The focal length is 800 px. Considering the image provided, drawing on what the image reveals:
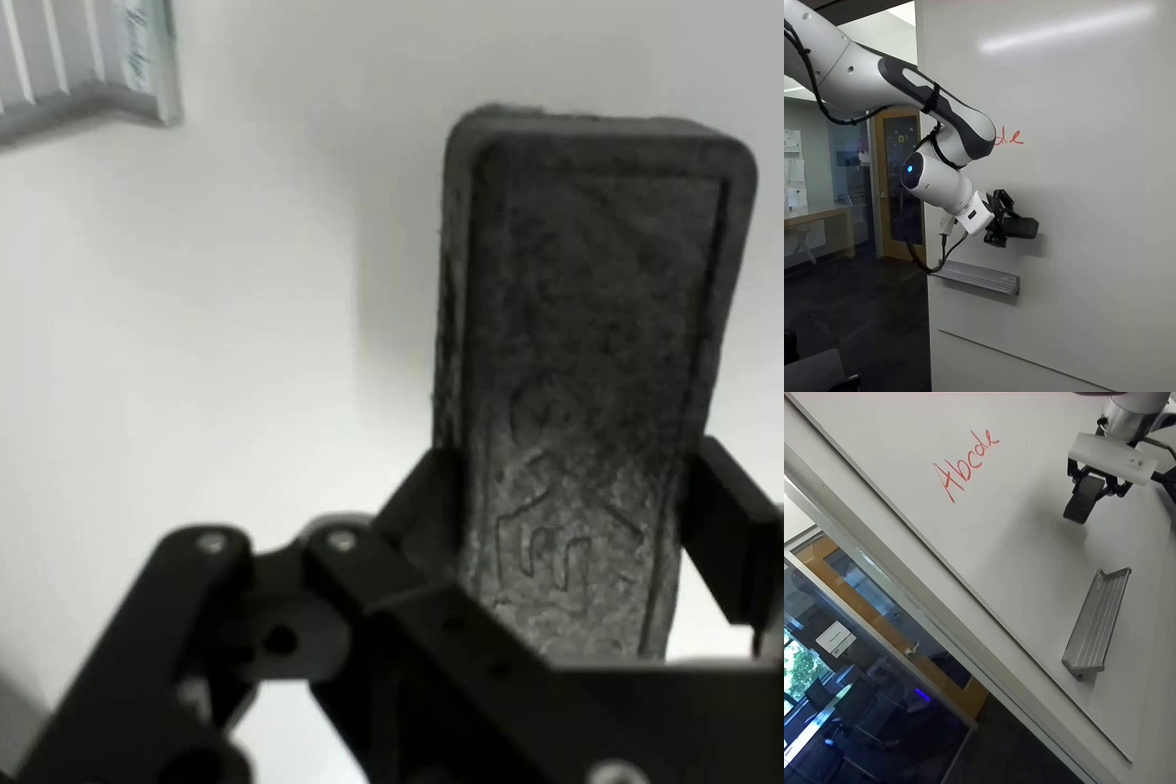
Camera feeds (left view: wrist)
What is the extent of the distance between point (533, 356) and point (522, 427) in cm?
1.4

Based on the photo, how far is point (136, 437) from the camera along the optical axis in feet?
1.355

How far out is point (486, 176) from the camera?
0.437 ft

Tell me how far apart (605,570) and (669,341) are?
0.158 feet

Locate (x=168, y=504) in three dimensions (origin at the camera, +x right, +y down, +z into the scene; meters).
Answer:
(-0.119, 0.060, 0.430)

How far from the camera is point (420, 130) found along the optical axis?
229mm

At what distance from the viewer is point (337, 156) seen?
0.250 m

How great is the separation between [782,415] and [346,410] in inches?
6.20

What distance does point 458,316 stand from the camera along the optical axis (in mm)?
145

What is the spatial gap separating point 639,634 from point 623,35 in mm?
135

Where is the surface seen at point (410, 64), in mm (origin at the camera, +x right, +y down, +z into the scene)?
(5, -90, 220)

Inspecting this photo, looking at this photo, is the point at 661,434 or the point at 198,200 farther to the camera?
the point at 198,200

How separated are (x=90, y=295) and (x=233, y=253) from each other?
0.105 meters

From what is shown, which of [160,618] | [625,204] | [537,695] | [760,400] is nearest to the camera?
[537,695]

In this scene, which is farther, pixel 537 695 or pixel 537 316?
pixel 537 316

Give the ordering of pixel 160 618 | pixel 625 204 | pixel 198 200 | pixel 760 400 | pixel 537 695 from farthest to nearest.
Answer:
pixel 198 200 → pixel 760 400 → pixel 625 204 → pixel 160 618 → pixel 537 695

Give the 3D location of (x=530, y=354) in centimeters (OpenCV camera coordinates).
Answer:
(2.5, -0.7, 14.4)

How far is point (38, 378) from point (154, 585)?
367 millimetres

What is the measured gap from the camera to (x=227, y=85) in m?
0.261

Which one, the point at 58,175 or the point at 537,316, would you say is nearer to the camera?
the point at 537,316

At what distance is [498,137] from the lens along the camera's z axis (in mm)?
131

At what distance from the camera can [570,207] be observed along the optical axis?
0.441 ft

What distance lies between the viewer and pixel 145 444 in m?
0.411
